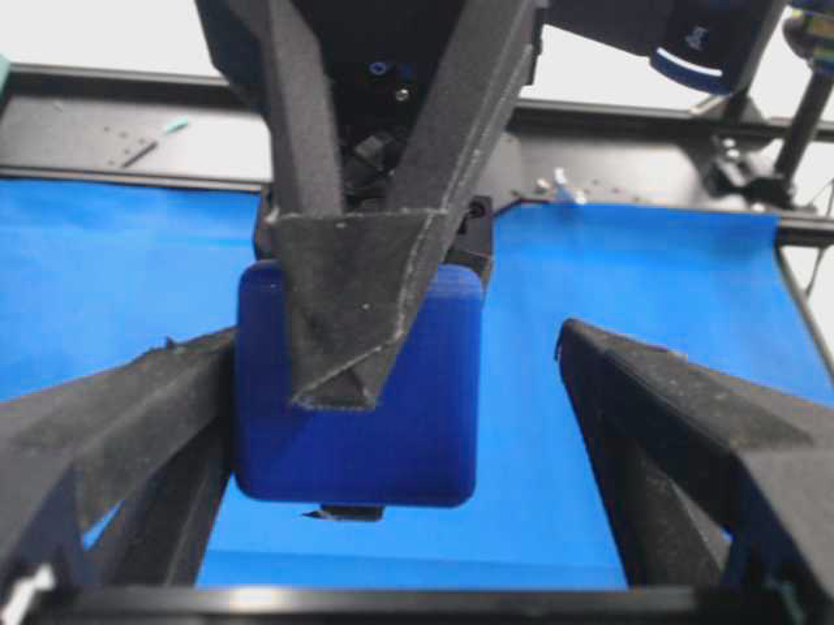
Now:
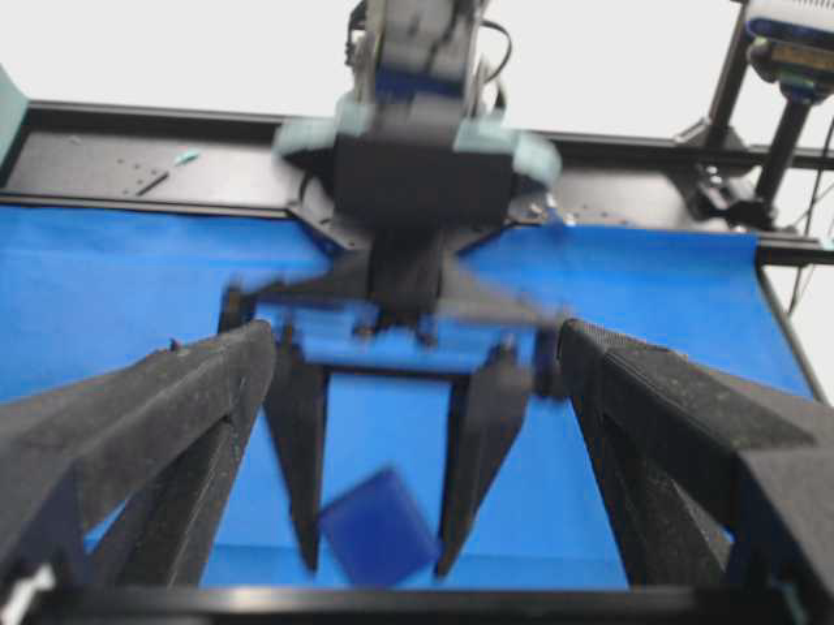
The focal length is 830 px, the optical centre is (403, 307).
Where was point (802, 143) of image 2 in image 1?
[824, 117]
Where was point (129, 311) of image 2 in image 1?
[115, 293]
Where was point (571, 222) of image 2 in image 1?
[581, 199]
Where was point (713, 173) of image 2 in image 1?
[730, 147]
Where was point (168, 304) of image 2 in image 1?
[156, 285]
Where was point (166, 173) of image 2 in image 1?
[154, 142]
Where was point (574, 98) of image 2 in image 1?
[584, 63]
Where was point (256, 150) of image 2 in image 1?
[247, 117]
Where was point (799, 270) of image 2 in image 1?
[820, 251]
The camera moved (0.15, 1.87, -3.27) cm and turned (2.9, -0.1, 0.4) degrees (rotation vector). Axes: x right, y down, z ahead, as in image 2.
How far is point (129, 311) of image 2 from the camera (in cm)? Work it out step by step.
In image 1: (115, 293)
Lens distortion: small
Corrected for the turn = (115, 293) rotated by (-2.9, 0.1, -0.4) degrees = (117, 337)
Parallax in y = 337 - 311 = 26 px
Pixels from centre = 337 - 307 = 30 px
Depth = (focal length * move down - pixels from centre * move ahead) / parallax = (830 * 1.87 - 30 * (-3.27)) / 26 = (1552.1 - (-98.1)) / 26 = 1650.2 / 26 = 63.5 cm
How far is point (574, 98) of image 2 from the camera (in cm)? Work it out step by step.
In image 1: (584, 63)
Lens distortion: small
Corrected for the turn = (584, 63) rotated by (-2.9, 0.1, -0.4) degrees = (582, 107)
Parallax in y = 107 - 98 = 9 px, too small to triangulate
Depth by eye ≈ 95.4 cm
